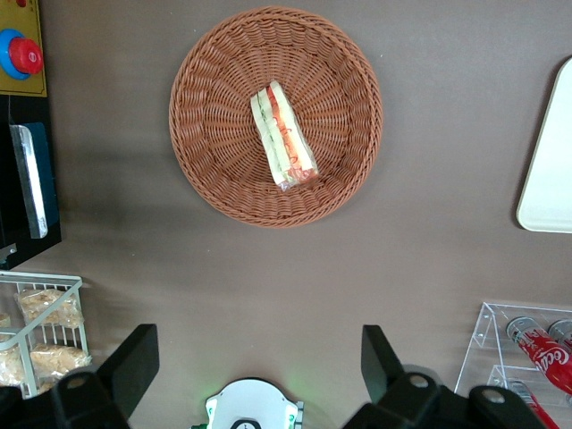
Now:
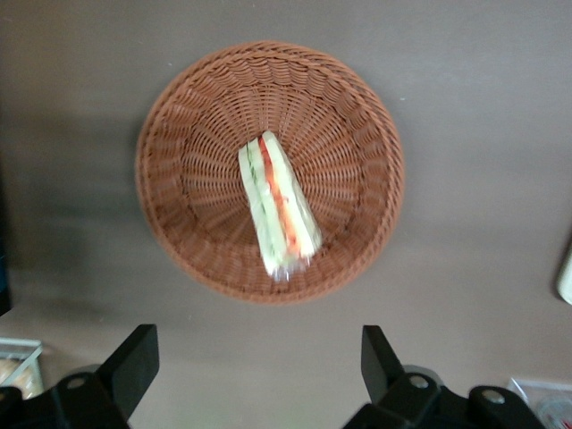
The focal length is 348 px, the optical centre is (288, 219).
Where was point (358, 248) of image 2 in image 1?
[348, 179]
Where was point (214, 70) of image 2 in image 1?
[231, 30]
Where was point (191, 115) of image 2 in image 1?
[212, 71]
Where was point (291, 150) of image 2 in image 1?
[293, 98]
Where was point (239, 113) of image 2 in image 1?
[251, 69]
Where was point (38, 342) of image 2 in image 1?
[79, 277]
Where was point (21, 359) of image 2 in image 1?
[66, 288]
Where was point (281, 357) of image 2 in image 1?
[286, 285]
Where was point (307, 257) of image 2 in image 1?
[306, 171]
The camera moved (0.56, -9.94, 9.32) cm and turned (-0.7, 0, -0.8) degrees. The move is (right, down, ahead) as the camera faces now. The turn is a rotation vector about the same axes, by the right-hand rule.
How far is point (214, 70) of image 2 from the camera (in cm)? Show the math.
In image 1: (231, 30)
Lens distortion: small
Without the rotation = (231, 30) rotated by (0.7, 0, 0.8) degrees = (233, 24)
Parallax in y = 24 - 70 = -46 px
Pixels from centre = 24 - 219 = -195 px
Depth = (focal length · move down - pixels from centre · move ahead) / parallax = (348 · (-9.94) - (-195) · 9.32) / (-46) = (-3459.12 - (-1817.4)) / (-46) = -1641.72 / (-46) = 35.7 cm
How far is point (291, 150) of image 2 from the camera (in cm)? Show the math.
In image 1: (293, 98)
Lens distortion: small
Without the rotation = (293, 98) rotated by (0.7, 0, 0.8) degrees = (295, 93)
Parallax in y = 93 - 150 = -57 px
Pixels from centre = 93 - 219 = -126 px
Depth = (focal length · move down - pixels from centre · move ahead) / parallax = (348 · (-9.94) - (-126) · 9.32) / (-57) = (-3459.12 - (-1174.32)) / (-57) = -2284.8 / (-57) = 40.1 cm
